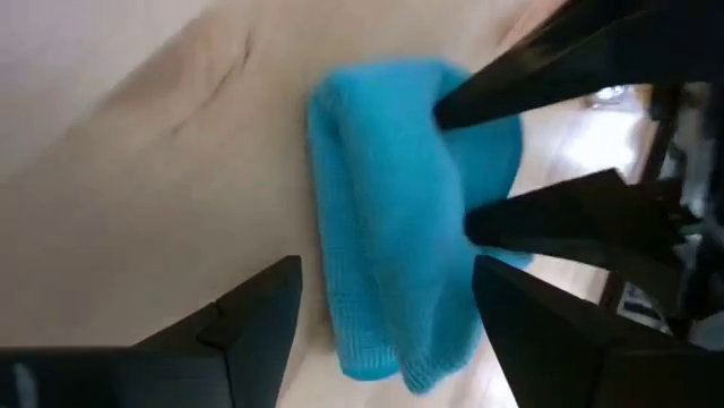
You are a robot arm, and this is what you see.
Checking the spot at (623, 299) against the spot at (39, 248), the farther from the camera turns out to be the spot at (623, 299).
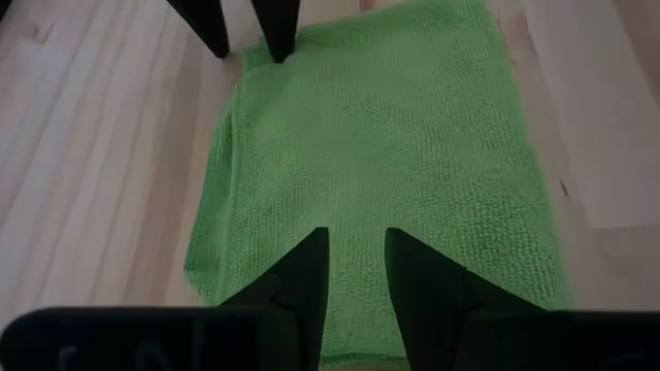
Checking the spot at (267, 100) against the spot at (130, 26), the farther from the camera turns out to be the spot at (130, 26).
